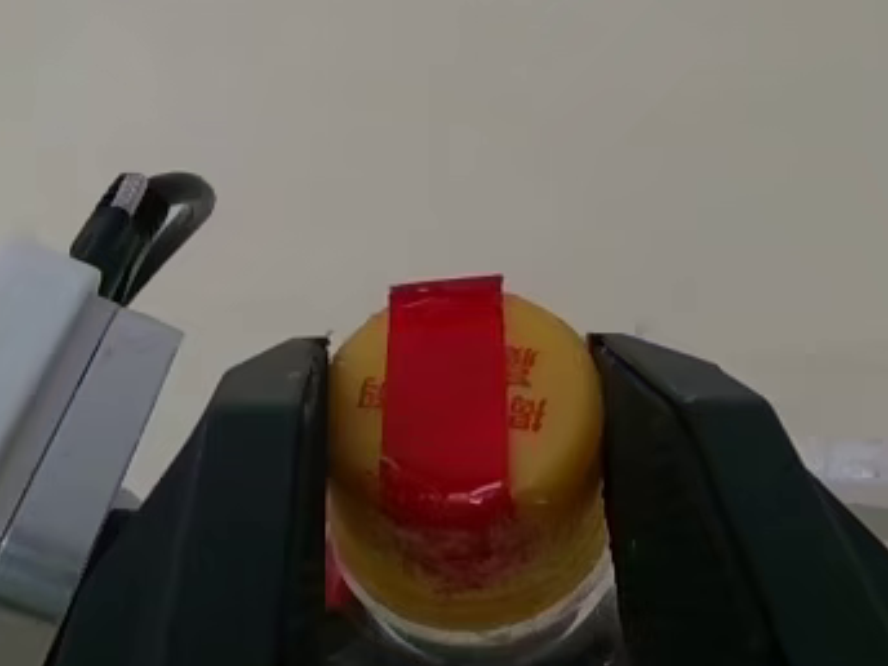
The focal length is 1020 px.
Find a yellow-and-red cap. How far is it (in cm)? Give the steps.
Position in the image: (463, 453)
Opposite edges: (457, 281), (471, 632)
Apparent size = √((471 - 457)² + (632 - 281)²) = 351 px
True size ≈ 3.4 cm
Distance from the camera = focal length · true size / apparent size = 1020 · 3.4 / 351 = 9.9 cm
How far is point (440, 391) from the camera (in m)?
0.094
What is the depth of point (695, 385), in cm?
7.9
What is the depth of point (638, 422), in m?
0.083
